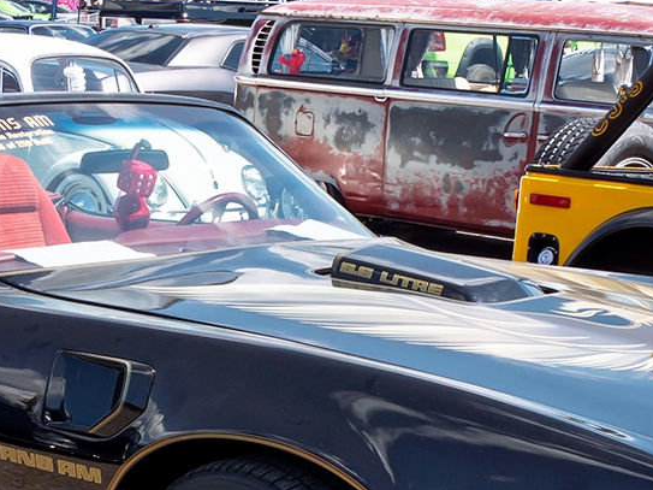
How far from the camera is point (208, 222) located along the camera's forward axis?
3997mm

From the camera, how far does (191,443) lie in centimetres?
294

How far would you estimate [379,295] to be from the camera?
3.39m

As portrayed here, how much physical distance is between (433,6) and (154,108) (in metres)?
7.38

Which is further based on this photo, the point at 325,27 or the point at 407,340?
the point at 325,27

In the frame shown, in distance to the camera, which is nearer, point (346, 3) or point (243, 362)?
point (243, 362)

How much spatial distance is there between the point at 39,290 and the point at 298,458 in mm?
926

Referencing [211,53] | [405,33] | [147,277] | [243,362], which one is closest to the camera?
[243,362]

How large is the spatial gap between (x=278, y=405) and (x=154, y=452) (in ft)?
1.09

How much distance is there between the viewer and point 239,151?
4.26 meters

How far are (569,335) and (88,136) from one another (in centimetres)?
154

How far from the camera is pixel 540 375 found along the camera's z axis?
2.78 m

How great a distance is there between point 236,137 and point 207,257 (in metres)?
0.64

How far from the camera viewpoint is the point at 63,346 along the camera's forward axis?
316cm

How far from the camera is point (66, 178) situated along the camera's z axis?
387 cm

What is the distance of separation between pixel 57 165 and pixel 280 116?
26.1 feet

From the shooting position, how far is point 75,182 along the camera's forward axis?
3.88m

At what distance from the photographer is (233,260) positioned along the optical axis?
3740 millimetres

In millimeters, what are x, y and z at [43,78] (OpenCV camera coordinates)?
(-2146, -1260, 10930)

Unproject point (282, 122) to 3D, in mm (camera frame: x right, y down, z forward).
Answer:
(-366, -993, 11772)

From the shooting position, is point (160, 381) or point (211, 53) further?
point (211, 53)

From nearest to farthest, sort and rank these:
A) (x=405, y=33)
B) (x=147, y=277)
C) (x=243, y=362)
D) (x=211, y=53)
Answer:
(x=243, y=362) < (x=147, y=277) < (x=405, y=33) < (x=211, y=53)

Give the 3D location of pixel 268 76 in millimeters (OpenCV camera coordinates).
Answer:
(-480, -1385, 11959)
